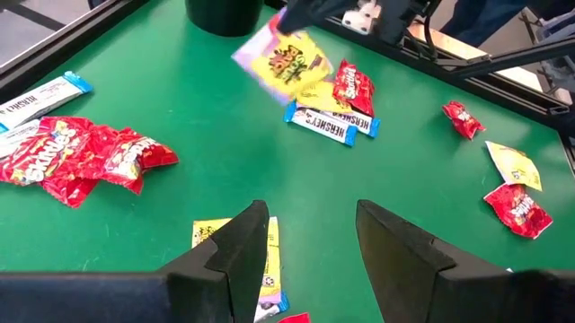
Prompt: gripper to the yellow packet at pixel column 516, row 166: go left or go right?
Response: My answer: right.

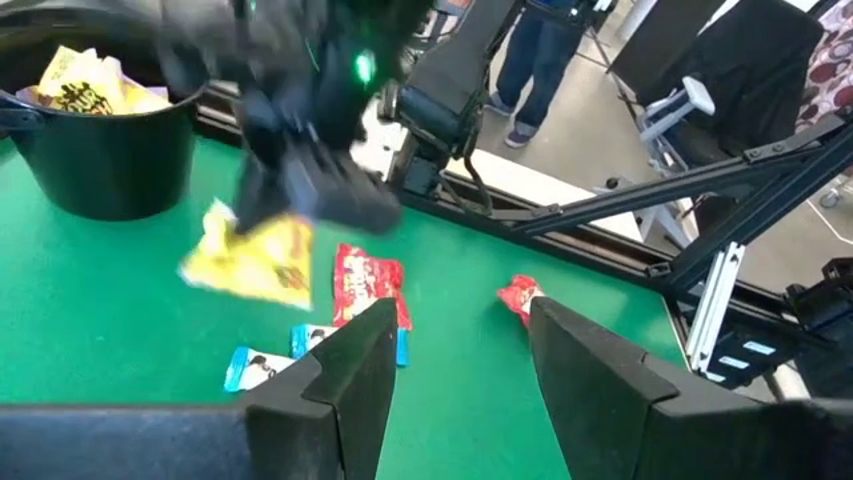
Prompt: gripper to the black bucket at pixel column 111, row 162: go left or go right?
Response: My answer: left.

